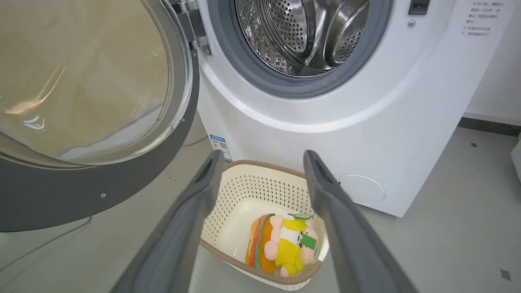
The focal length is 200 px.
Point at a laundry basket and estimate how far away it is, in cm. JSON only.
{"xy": [263, 188], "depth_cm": 57.5}
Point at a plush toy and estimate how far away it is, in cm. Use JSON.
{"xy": [283, 243], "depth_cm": 41.4}
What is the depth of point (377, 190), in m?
0.471
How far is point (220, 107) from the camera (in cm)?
56.6
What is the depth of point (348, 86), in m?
0.372
